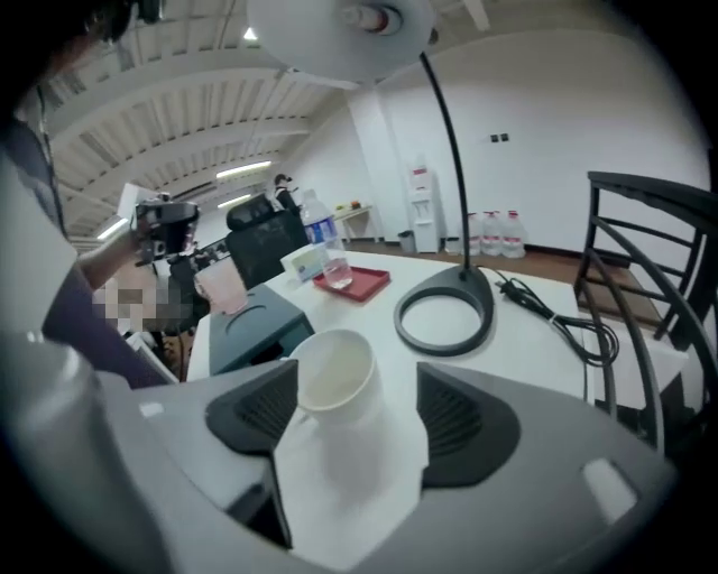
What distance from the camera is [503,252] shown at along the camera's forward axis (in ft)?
5.447

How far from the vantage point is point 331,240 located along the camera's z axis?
1.167 ft

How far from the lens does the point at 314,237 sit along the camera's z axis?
34.6 centimetres

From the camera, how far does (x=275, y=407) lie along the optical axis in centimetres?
6.2

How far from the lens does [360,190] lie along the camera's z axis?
9.607 ft

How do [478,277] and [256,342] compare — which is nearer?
[256,342]

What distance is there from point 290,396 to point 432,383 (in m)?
0.071

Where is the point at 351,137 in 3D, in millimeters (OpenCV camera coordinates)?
(-72, -2483, 2414)

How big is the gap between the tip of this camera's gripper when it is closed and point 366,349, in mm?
46

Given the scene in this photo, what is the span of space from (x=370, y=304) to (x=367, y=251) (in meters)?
2.762

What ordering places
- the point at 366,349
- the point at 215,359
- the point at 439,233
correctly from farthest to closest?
the point at 439,233
the point at 215,359
the point at 366,349

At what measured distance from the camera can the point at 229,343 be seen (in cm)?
20.4

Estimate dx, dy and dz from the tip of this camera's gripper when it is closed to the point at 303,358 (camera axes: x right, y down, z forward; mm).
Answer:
(-45, 25, 49)

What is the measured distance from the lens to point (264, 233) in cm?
96.6

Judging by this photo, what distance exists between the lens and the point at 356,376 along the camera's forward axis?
0.173 metres

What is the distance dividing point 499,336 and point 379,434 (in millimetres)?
186

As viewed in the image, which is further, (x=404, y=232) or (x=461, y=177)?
(x=404, y=232)

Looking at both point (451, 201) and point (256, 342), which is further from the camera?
point (451, 201)

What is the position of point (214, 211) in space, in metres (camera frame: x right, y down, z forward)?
(-3.935, -1.927, 3.707)

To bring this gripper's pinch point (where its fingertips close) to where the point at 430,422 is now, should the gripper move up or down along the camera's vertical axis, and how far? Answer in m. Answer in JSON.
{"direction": "down", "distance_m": 0.021}

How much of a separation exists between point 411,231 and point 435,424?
270.3 cm

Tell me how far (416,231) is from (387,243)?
0.792 metres

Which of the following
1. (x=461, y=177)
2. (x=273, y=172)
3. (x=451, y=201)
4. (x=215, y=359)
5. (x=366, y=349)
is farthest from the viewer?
(x=273, y=172)

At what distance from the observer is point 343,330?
16.0 centimetres

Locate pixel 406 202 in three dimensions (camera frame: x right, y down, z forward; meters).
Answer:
(0.762, -1.171, 2.347)

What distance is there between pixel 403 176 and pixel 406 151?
0.361 metres

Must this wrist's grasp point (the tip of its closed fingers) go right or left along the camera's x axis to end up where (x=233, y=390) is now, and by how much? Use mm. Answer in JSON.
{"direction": "left", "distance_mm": 36}
